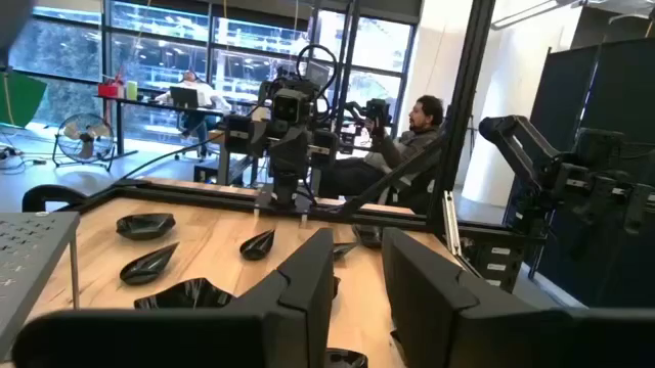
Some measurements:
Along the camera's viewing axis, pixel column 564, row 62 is 96.8 in out.
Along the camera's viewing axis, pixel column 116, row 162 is 157.9 in out.
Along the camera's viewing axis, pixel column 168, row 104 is 147.1 in out.
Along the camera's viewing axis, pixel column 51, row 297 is 15.0 in out.
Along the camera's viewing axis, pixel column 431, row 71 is 174.5 in out.
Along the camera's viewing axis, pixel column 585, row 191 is 27.5 in out.
